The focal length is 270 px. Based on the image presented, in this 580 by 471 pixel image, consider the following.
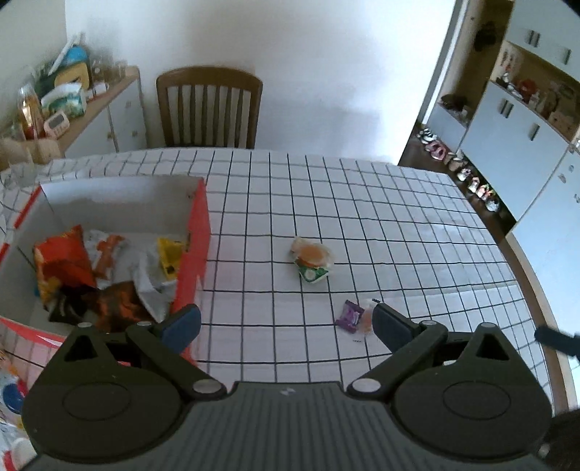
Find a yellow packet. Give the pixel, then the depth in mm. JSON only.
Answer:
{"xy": [170, 254], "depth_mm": 307}

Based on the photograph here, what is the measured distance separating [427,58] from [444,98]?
1.871m

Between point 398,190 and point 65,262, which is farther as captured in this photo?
point 398,190

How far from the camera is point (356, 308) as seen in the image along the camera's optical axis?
0.330 meters

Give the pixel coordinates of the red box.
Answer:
(198,232)

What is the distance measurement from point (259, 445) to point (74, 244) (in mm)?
330

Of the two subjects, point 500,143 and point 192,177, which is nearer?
point 192,177

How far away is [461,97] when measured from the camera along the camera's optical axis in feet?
6.989

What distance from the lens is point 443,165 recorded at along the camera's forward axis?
214.0 centimetres

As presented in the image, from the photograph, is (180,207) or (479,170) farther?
(479,170)

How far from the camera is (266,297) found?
32.9 cm

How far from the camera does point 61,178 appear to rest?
0.406 m

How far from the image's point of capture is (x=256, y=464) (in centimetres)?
3.6

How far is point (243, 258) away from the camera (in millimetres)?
362

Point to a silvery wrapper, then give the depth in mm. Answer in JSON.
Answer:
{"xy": [152, 286], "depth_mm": 246}

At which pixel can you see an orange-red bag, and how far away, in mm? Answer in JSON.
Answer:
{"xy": [62, 261], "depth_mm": 225}

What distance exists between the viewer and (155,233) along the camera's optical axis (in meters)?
0.362

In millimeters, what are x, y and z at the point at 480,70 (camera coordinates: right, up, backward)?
(1977, 1758, -1822)

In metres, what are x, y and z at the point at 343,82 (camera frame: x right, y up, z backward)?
(0.230, 0.652, -0.957)

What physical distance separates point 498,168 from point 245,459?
2423mm

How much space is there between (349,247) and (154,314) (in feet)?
0.923

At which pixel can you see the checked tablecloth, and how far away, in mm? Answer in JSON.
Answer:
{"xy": [363, 217], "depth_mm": 445}

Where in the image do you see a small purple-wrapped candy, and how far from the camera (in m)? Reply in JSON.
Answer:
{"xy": [350, 315], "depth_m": 0.318}
